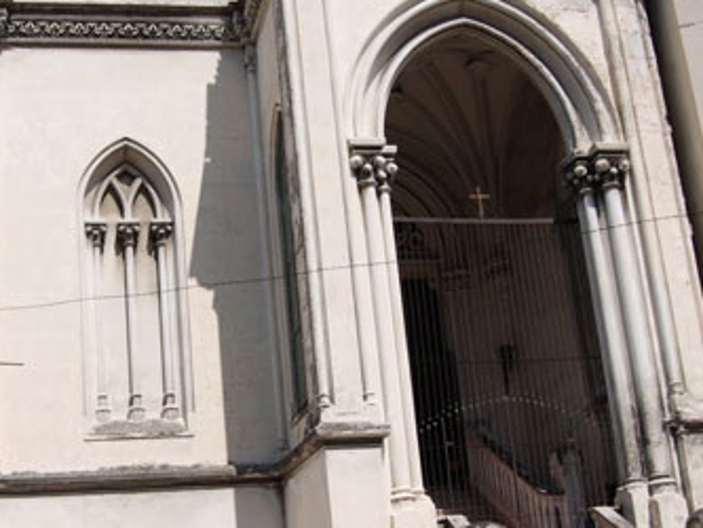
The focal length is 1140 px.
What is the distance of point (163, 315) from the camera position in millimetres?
15216

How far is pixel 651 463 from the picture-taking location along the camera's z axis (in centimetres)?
1362

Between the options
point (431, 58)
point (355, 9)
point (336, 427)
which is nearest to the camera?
point (336, 427)

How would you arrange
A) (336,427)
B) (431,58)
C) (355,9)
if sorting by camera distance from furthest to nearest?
1. (431,58)
2. (355,9)
3. (336,427)

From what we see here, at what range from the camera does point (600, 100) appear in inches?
594

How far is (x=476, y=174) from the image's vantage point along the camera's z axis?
1884cm

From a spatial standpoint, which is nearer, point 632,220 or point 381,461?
point 381,461

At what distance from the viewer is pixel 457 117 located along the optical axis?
18.4 meters

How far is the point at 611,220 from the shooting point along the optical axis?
1464 centimetres

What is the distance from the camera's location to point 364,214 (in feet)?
44.7

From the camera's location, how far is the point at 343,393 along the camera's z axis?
12.5 m

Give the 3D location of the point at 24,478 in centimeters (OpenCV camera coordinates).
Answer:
(-400, 262, 1352)

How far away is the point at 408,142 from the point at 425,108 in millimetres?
882

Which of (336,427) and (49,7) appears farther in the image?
(49,7)

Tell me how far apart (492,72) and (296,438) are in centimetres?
708

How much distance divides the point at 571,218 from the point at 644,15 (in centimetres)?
311

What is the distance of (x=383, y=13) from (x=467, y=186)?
16.3 ft

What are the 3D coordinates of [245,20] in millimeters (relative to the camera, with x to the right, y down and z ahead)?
(-1496, -3424, 16182)

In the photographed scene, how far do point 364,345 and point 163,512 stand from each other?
3.51 meters

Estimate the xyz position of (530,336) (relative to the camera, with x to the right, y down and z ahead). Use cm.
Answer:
(275, 113, 1785)

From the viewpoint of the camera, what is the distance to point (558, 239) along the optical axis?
1770cm

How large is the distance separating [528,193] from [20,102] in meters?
8.25
